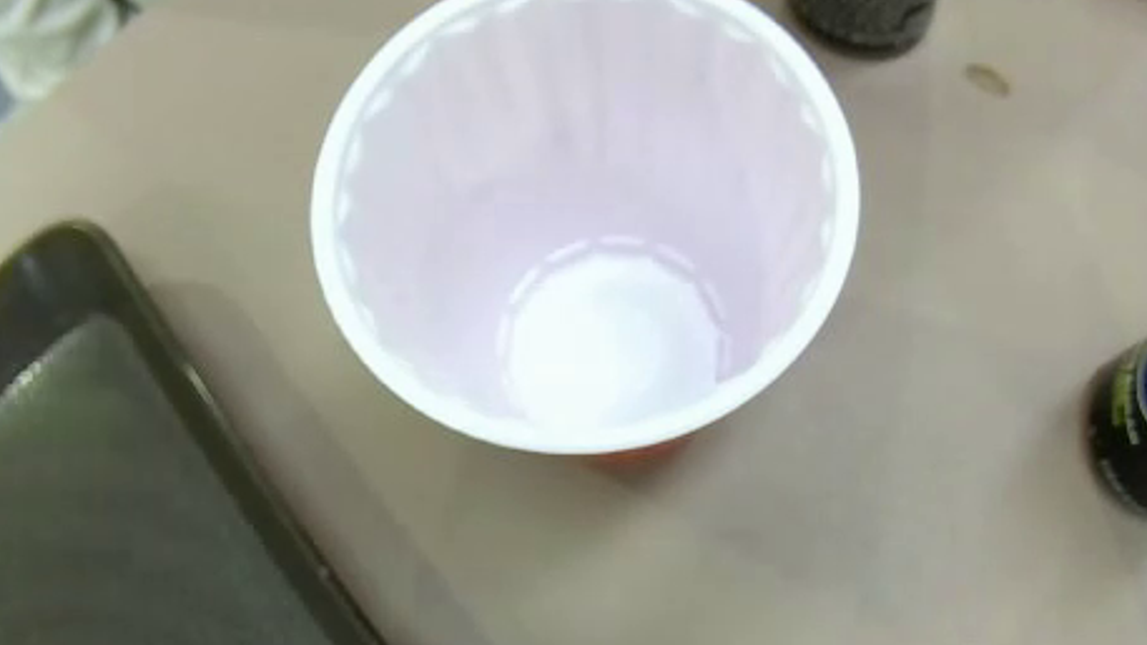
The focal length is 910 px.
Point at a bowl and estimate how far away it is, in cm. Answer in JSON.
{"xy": [586, 191], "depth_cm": 22.8}
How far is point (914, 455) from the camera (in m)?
0.232
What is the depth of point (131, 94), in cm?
30.5
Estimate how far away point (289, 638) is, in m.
0.248
